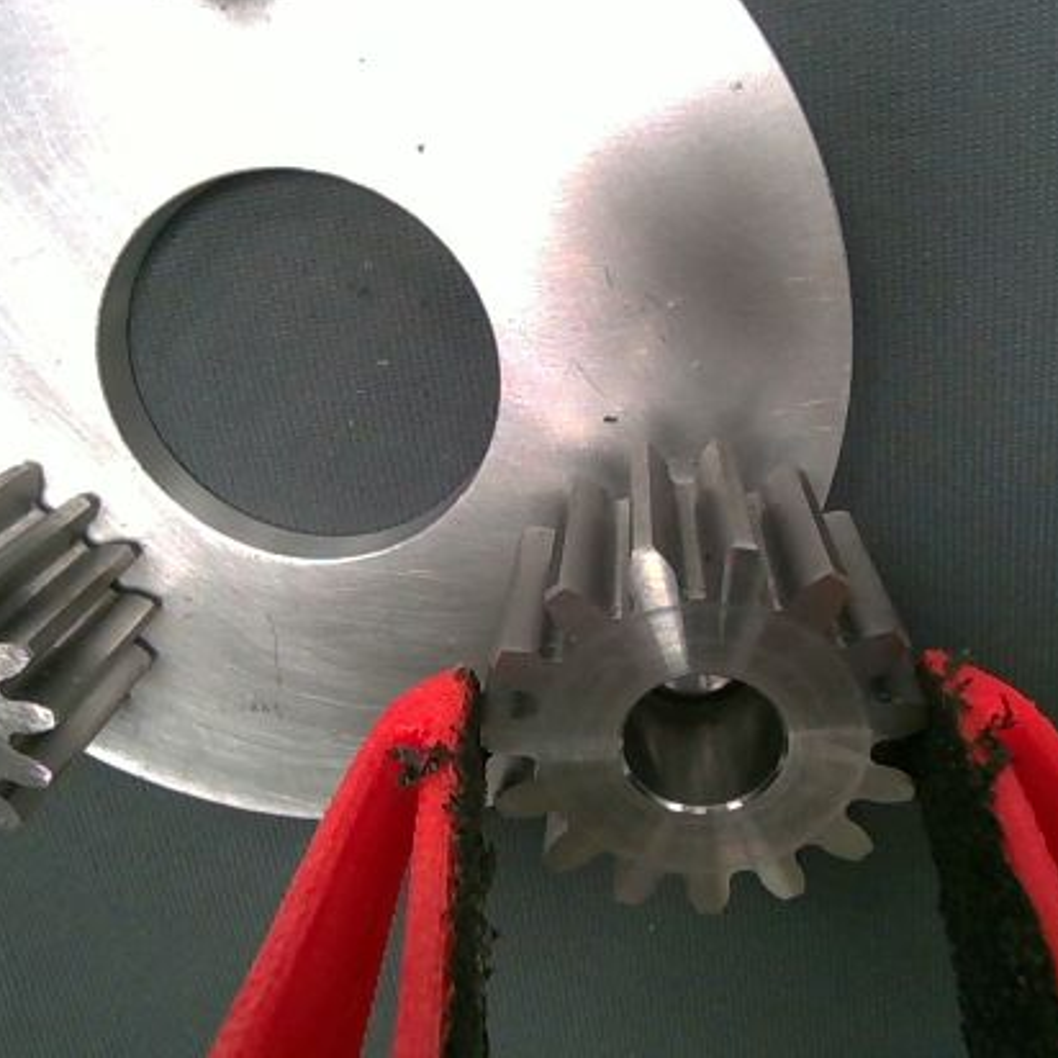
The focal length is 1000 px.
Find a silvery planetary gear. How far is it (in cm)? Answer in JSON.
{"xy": [715, 761], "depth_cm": 9.5}
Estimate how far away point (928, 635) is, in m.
0.140
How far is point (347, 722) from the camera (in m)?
0.139
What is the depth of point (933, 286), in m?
0.123
